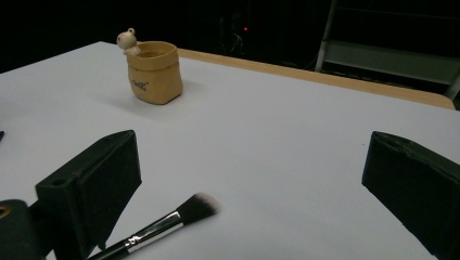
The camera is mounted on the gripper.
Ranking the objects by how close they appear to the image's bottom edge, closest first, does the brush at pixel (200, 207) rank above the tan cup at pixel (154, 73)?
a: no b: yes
b
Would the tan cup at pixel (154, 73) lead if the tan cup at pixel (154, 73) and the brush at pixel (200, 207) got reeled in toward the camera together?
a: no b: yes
a
